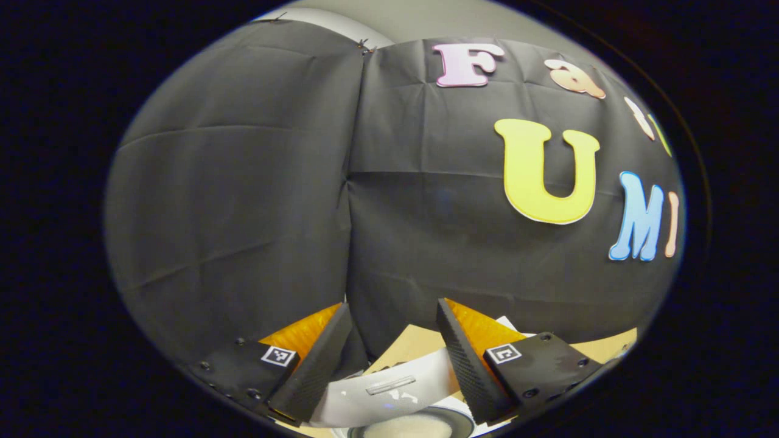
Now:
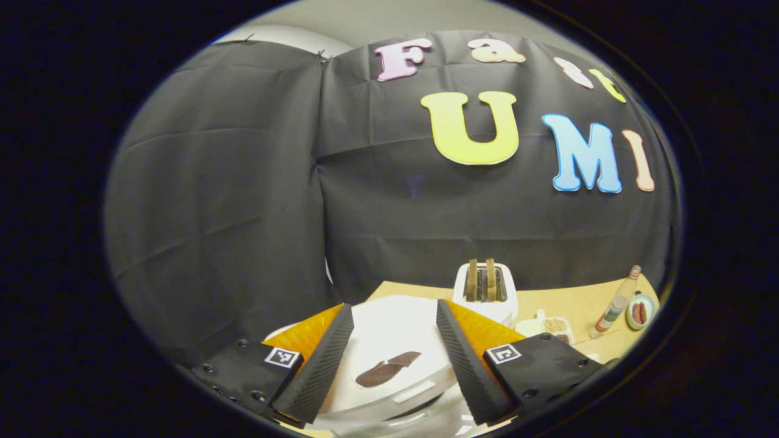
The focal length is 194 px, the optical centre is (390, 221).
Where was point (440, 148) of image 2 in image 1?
[510, 195]
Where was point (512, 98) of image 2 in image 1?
[596, 145]
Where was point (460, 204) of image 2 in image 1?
[514, 262]
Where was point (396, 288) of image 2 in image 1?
[422, 333]
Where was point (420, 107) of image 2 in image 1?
[493, 133]
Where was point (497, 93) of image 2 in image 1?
[583, 135]
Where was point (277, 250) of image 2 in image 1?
[290, 283]
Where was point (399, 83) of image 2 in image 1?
[465, 94]
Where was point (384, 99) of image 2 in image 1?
[445, 111]
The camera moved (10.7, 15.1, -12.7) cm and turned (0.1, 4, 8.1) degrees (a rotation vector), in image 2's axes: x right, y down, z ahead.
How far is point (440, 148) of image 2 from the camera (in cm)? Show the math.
In image 1: (510, 195)
Lens distortion: too large to triangulate
Depth by eye ≈ 60.5 cm
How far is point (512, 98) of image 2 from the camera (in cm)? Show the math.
In image 1: (596, 145)
Lens distortion: too large to triangulate
Depth by eye ≈ 45.0 cm
